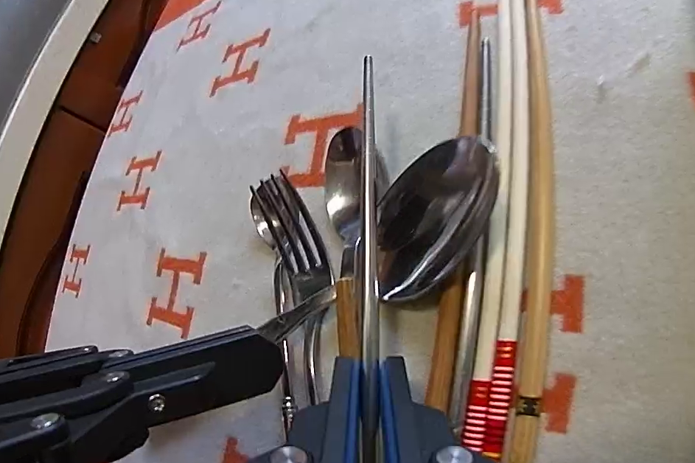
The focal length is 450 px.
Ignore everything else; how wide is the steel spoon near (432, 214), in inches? 1.3 inches.
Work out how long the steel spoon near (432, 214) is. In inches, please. 2.1 inches.
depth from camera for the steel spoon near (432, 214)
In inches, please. 5.0 inches.
